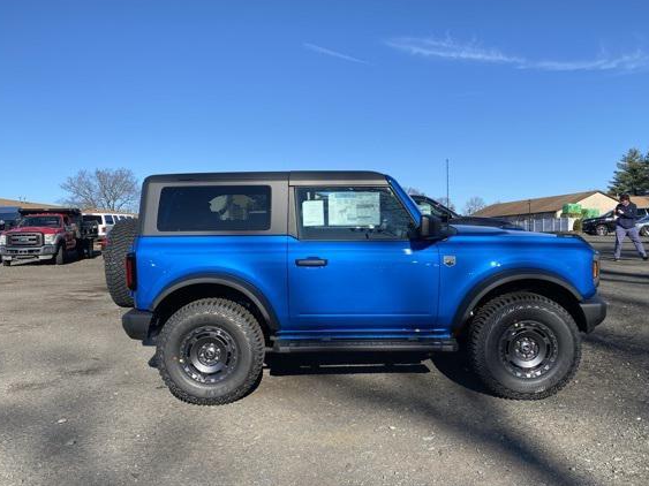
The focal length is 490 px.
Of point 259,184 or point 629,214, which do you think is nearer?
point 259,184

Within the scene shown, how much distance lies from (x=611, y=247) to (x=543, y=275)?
19389mm

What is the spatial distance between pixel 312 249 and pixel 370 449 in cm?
163

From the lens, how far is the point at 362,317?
4.13m

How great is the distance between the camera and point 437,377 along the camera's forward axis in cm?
462

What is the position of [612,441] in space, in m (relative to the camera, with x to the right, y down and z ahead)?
(1.95, 1.35, 3.29)

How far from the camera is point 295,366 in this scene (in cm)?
498

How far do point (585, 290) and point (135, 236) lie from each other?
155 inches

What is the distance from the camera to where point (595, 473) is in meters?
2.90

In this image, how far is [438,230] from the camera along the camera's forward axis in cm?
401

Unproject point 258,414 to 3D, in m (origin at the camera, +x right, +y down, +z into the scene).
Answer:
(-0.53, 1.37, 3.85)

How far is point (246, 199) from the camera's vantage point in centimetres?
426

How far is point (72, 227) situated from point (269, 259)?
17556 mm

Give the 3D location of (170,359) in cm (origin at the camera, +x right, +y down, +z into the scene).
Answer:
(-128, 97, 400)

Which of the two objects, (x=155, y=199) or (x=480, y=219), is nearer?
(x=155, y=199)

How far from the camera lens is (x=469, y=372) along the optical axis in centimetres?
473

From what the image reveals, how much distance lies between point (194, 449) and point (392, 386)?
6.13 feet

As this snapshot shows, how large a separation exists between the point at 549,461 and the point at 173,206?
3.43 meters

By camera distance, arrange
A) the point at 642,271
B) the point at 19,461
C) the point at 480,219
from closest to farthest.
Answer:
the point at 19,461
the point at 480,219
the point at 642,271

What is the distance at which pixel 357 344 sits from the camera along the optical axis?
4109 millimetres

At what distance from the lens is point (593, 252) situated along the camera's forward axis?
4.25 m

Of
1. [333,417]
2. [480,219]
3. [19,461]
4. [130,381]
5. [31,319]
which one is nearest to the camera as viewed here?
[19,461]

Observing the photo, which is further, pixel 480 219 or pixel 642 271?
pixel 642 271
